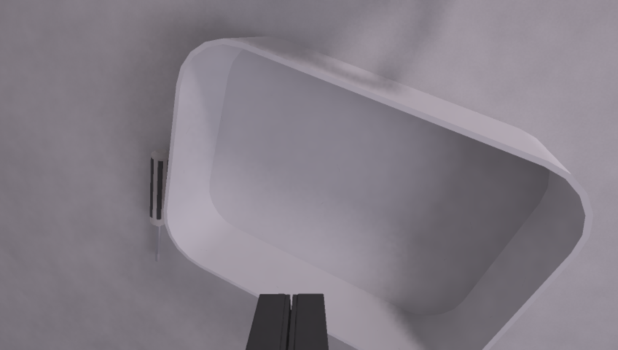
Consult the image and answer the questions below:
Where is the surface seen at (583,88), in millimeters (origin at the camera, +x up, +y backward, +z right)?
(43, -163, 136)

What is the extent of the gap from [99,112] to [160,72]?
77mm

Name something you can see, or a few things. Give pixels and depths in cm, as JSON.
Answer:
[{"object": "bin", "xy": [364, 197], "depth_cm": 22.1}, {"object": "screwdriver", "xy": [158, 193], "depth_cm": 26.7}]

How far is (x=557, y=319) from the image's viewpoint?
0.214 m

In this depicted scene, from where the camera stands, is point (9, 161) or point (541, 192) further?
point (9, 161)

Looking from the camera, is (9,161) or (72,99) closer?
(72,99)

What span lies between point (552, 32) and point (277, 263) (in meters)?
0.215

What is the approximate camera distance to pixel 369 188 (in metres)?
0.218

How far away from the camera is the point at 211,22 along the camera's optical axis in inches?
8.33

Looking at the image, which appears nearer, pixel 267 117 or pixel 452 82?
pixel 452 82

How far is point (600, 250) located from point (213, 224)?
252 mm

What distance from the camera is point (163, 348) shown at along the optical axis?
382 millimetres

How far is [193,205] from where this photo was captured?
246mm

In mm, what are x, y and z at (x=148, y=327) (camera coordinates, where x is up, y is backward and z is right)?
(-172, -375, -182)

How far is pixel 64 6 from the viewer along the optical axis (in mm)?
243

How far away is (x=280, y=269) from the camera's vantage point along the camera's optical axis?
0.804 ft

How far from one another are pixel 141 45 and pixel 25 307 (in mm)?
446

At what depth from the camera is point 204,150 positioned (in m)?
0.231
